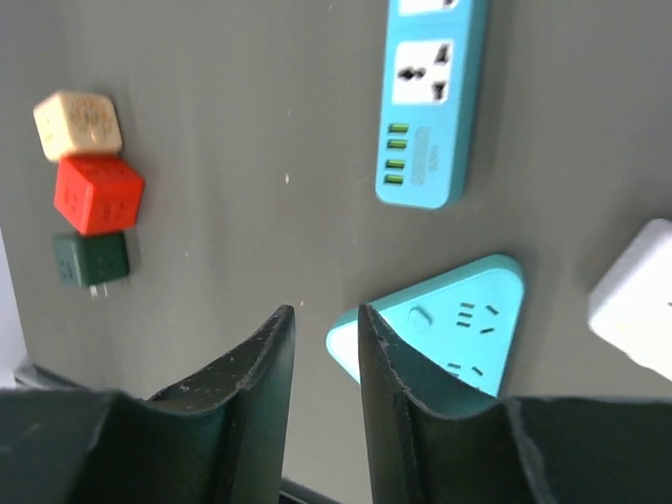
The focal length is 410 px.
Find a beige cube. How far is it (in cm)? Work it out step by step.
Position in the image: (79, 124)
Edge pixels: (73, 92), (81, 154)
Apparent span = sqrt((81 - 73)**2 + (154 - 92)**2) = 63 px
True span ~ 6.2 cm
Distance from the camera = focal length * true span / apparent span = 410 * 6.2 / 63 = 40.3 cm
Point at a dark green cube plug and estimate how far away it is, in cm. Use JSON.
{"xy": [91, 258], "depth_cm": 44.7}
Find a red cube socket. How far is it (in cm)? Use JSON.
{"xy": [100, 193], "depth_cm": 40.1}
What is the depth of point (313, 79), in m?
0.31
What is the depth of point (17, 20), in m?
0.50
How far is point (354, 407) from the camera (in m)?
0.35
